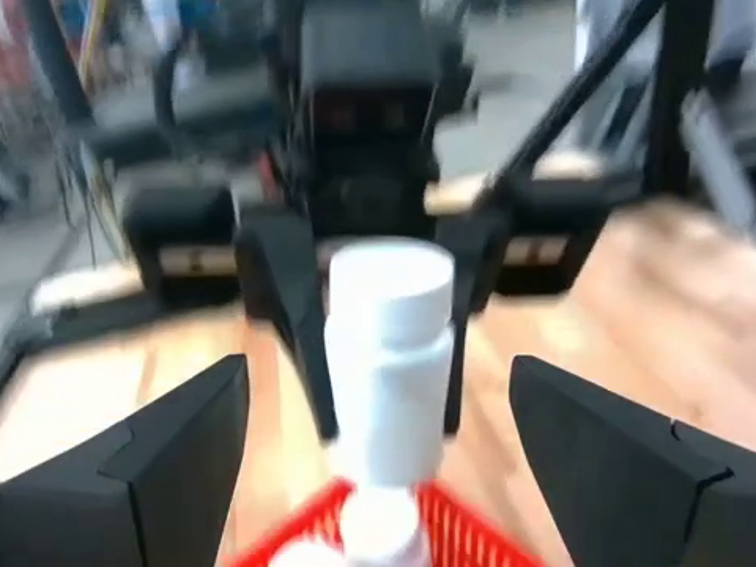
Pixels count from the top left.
(1) Please estimate the fingertips' distance from the bottle seen at (388, 329). Measure in centimetres. Just the number.
Solution: 2.5
(2) What vertical offset, in the gripper frame, lies between the red basket seen at (468, 544) and the gripper's approach axis (centimetres)?
Solution: 13.9 down
(3) How deep is the red basket seen at (468, 544) relative to the fingertips, in the gripper's pointing direction (centimetres)? Just the number.
Solution: 8.7
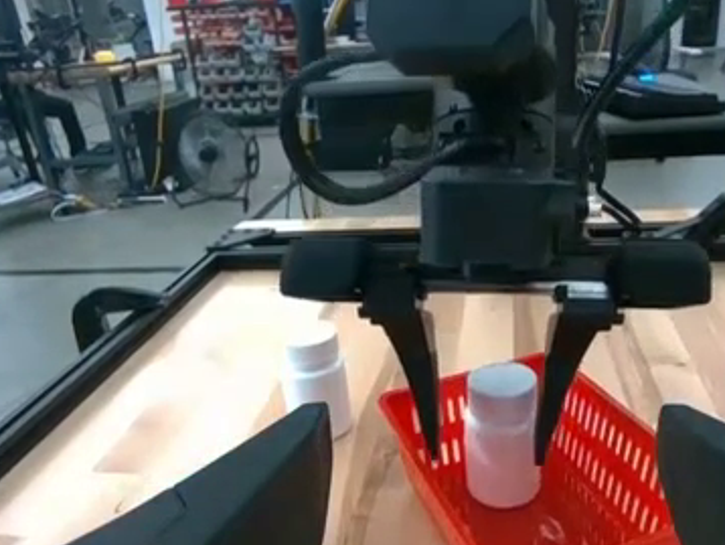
(4) Please estimate the fingertips' distance from the basket seen at (586, 523). Measure in centimetres. Just the number.
Solution: 25.3
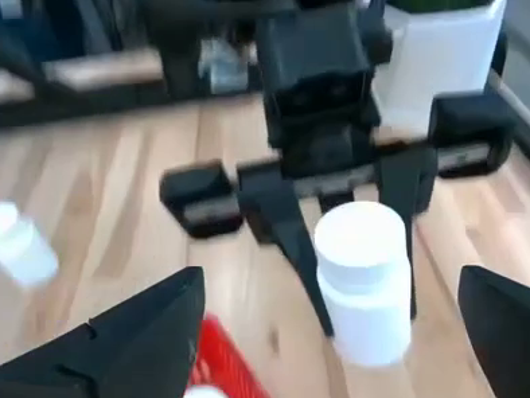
(5) Please estimate the fingertips' distance from the red basket seen at (221, 371). Measure in centimetres. Just the number.
Solution: 22.1
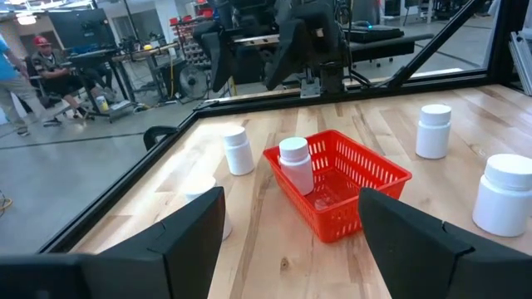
(6) Please estimate the fingertips' distance from the basket seen at (350, 167). Measure in centimetres. Just the number.
Solution: 27.1
